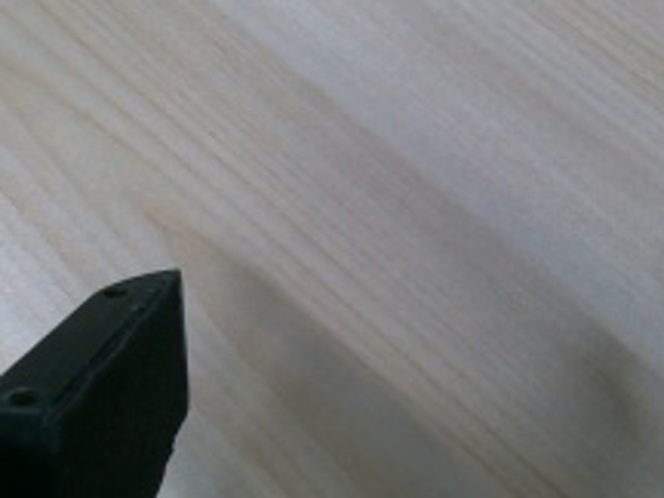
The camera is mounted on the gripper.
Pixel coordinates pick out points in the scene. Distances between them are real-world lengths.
- The point at (29, 312) and the point at (607, 216): distance? No need to be exact. Tell me briefly.
- Roughly 4 in in a straight line.
- The point at (441, 327) and the point at (78, 275): distance? No need to be exact. Tell me briefly.
- Roughly 3 in in a straight line.
- The point at (133, 373) and the point at (398, 268): distance? No need to be exact. Tell me briefly.
- Roughly 2 in in a straight line.
- Need depth of the point at (407, 327) from the camera. No need to be exact. Answer in a sentence.
- The depth is 5 in.
- does the point at (607, 216) exceed 7.7 in in distance from the camera
- Nope.
